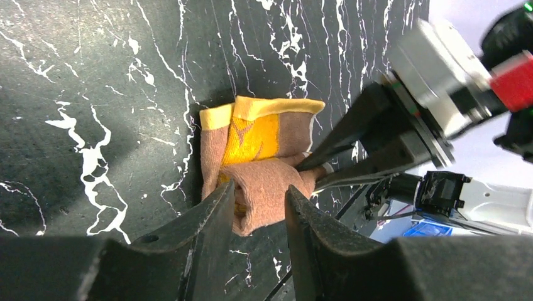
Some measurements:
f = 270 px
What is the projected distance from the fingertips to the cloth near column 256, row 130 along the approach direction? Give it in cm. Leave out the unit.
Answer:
8.9
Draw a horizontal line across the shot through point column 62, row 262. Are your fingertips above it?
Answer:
yep
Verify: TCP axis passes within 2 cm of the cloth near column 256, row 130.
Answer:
nope
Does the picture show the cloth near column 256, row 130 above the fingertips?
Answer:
yep
